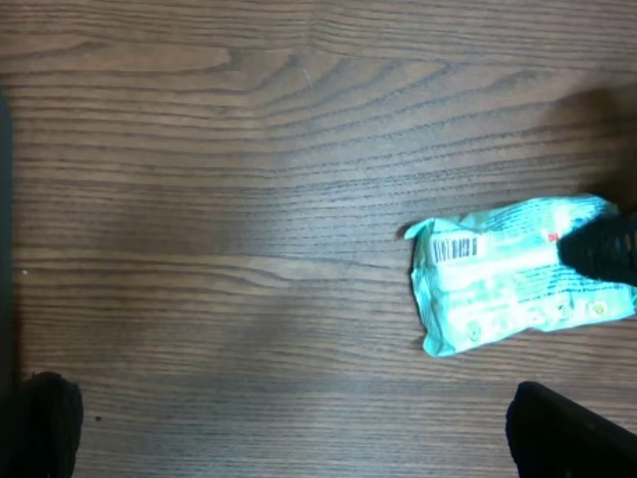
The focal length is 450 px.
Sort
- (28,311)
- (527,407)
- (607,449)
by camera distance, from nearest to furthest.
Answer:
(607,449), (527,407), (28,311)

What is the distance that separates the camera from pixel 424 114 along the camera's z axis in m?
0.28

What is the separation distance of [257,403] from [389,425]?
0.08 m

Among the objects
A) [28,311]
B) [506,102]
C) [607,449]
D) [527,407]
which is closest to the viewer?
[607,449]

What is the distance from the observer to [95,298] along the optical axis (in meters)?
0.25

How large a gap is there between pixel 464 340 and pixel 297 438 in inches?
4.44

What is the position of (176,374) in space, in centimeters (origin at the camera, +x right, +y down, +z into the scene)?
(-8.3, 7.9, 25.9)

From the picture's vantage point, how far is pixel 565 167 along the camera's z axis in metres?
0.29

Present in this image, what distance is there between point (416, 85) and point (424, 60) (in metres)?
0.02

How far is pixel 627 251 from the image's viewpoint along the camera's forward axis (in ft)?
0.82

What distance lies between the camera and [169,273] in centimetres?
25.9

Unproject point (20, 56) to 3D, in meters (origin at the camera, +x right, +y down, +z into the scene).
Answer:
(-0.173, -0.106, 0.250)

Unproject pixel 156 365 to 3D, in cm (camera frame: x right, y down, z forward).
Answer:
(-9.5, 7.4, 25.8)

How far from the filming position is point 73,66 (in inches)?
9.99

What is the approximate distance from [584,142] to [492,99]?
0.06 m

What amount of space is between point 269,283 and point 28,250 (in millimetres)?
141

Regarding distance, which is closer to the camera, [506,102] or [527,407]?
[527,407]

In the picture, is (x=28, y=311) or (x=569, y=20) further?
(x=569, y=20)

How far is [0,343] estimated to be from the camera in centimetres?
22.8

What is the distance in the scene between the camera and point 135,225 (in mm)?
257

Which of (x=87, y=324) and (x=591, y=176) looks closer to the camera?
(x=87, y=324)

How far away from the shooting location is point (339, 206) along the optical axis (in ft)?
0.89

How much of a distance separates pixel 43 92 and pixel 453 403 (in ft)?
1.00
